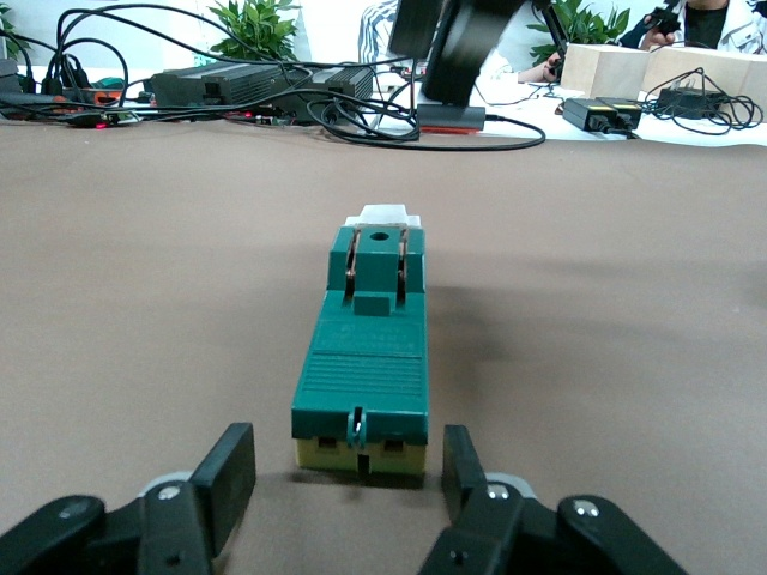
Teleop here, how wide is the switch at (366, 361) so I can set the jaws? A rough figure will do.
approx. 4 cm

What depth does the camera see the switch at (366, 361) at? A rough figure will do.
approx. 16 cm

